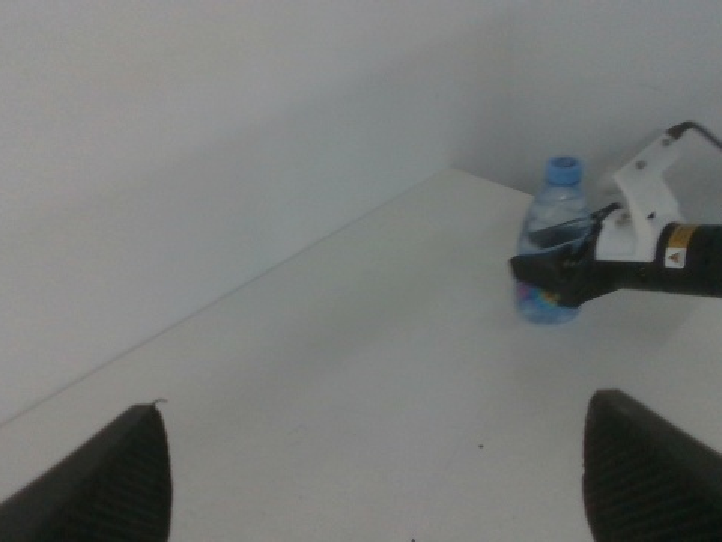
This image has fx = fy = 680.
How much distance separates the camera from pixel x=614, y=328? roughly 63.9 cm
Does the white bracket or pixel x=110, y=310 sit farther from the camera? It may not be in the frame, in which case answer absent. pixel x=110, y=310
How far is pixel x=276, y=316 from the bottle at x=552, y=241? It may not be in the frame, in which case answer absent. roughly 29.1 cm
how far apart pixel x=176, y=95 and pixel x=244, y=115 roughly 7.7 cm
